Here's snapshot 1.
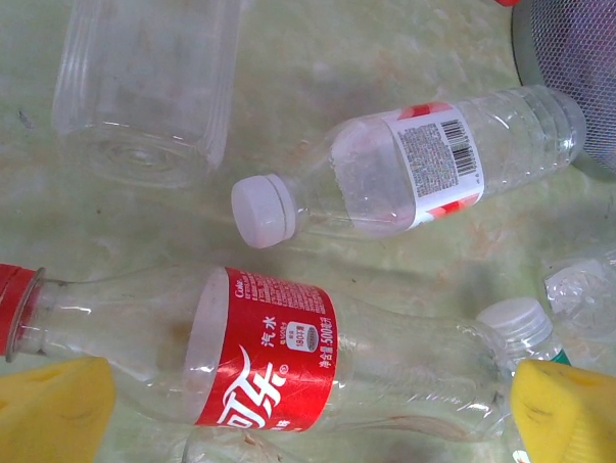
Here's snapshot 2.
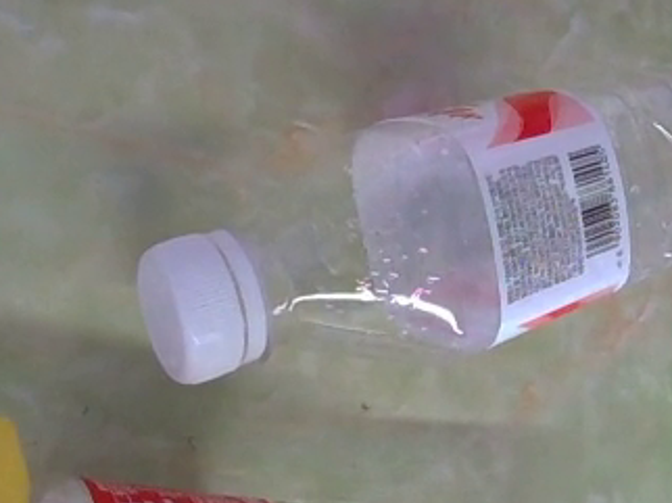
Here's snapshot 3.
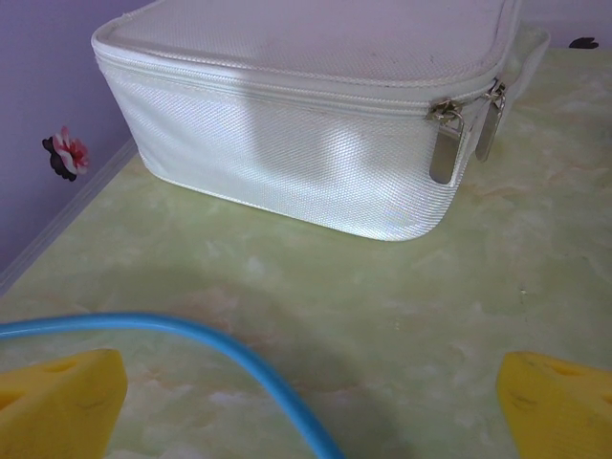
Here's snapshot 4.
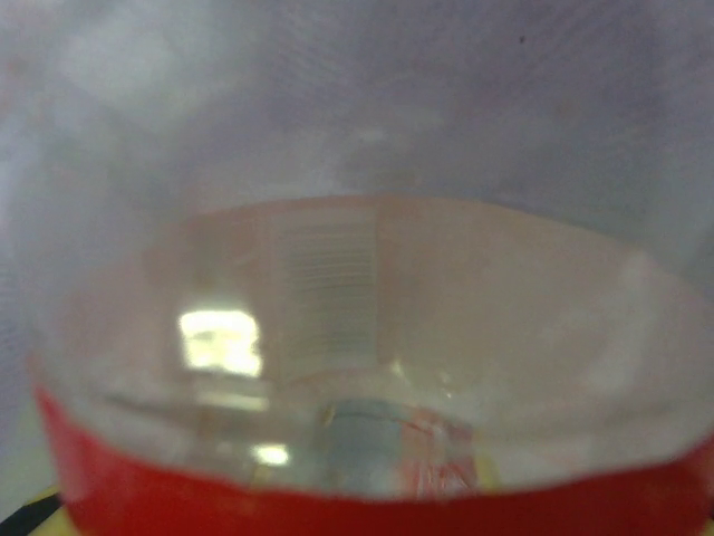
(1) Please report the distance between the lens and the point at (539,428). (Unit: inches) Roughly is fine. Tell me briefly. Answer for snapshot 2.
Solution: Estimated at 11in.
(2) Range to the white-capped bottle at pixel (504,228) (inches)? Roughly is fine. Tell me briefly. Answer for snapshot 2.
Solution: The depth is 8in.
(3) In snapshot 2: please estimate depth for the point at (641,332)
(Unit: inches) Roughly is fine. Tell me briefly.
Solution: The depth is 12in.
